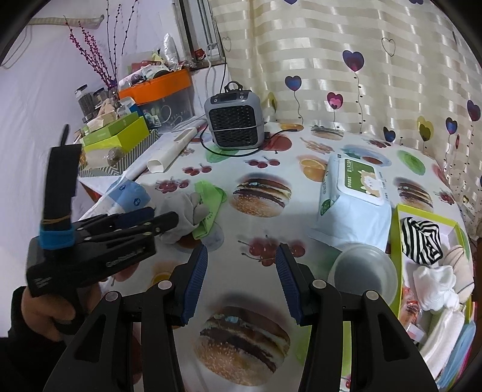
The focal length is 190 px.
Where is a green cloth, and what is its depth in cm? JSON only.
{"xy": [213, 196], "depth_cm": 27.8}
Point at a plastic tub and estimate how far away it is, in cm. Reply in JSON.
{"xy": [362, 268], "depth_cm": 13.1}
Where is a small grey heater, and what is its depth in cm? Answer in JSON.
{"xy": [233, 112], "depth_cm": 33.7}
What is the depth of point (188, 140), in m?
0.487
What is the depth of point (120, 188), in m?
0.259
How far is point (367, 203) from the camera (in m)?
0.170
